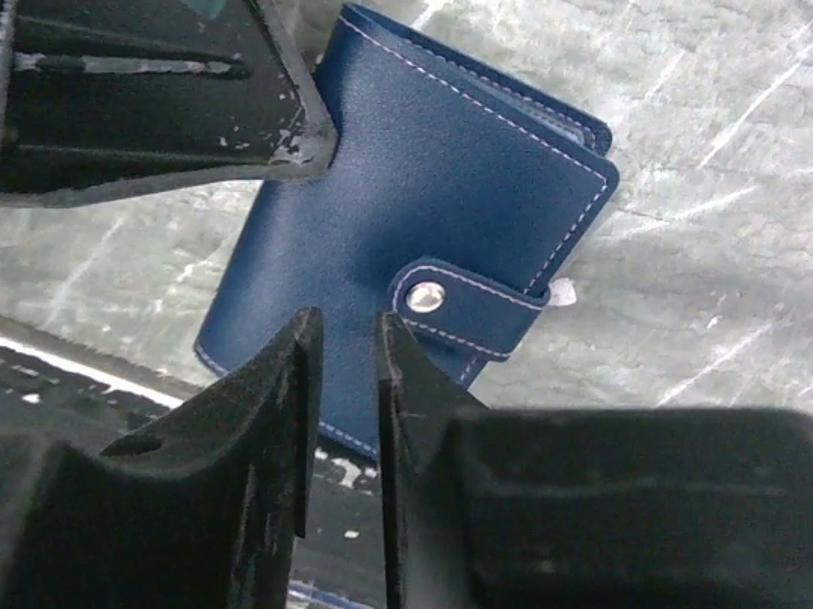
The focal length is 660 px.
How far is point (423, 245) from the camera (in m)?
0.17
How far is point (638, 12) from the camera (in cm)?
15.6
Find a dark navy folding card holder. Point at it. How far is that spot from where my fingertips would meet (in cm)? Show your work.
Where the fingertips would meet: pixel (347, 325), depth ≈ 14.9 cm
Dark navy folding card holder: pixel (443, 216), depth ≈ 16.2 cm
Ahead = object depth − fingertip depth = 16.2 − 14.9 = 1.3 cm
Right of the fingertips ≈ 2.3 cm
Down from the fingertips ≈ -2.5 cm
Total distance = √(ahead² + right² + down²) = √(1.3² + 2.3² + (-2.5)²) = 3.6 cm
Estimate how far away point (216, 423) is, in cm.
8.2
